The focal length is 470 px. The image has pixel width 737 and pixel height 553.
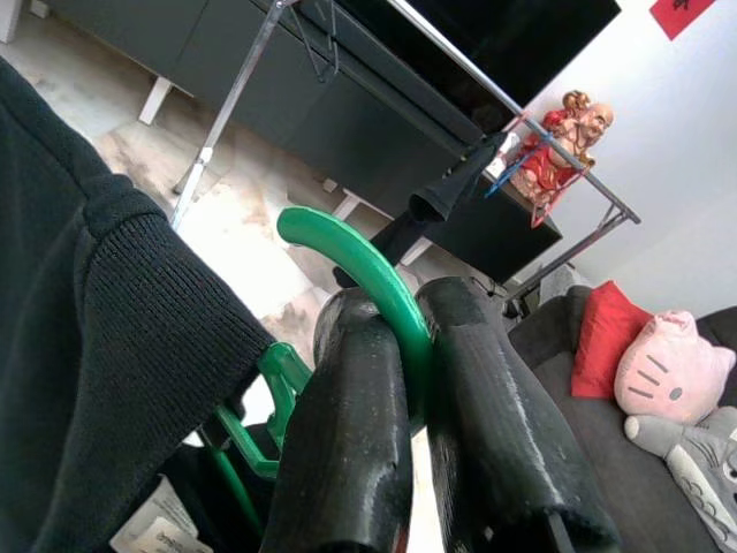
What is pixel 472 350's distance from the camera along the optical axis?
0.225ft

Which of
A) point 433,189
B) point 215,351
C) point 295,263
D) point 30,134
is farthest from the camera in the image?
point 295,263

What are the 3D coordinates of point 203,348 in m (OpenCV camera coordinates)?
(-0.041, 0.018, 0.113)

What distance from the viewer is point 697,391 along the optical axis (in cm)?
123.0

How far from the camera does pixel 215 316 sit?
0.115 metres

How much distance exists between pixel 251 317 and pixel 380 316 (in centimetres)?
4.7

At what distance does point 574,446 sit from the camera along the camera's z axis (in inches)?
2.41

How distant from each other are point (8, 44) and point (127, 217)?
149.0cm

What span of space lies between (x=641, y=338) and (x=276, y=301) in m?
1.008

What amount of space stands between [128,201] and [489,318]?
4.15 inches

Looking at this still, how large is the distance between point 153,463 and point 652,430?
4.561ft

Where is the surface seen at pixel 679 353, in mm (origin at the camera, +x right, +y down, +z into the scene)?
(816, 210, 1232)

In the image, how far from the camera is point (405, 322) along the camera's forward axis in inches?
3.04

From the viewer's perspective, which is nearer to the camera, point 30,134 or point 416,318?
point 416,318

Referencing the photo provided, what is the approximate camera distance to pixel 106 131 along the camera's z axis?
4.012ft

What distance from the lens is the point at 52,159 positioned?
142mm

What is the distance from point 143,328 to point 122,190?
0.144ft

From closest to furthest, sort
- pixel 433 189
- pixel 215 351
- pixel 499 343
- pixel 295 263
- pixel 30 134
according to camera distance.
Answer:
pixel 499 343, pixel 215 351, pixel 30 134, pixel 433 189, pixel 295 263

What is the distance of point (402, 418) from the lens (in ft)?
0.200

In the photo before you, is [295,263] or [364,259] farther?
[295,263]

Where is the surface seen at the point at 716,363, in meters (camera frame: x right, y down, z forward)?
(0.937, 0.243, 1.264)

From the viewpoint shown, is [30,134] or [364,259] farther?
[30,134]

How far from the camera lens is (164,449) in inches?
4.56
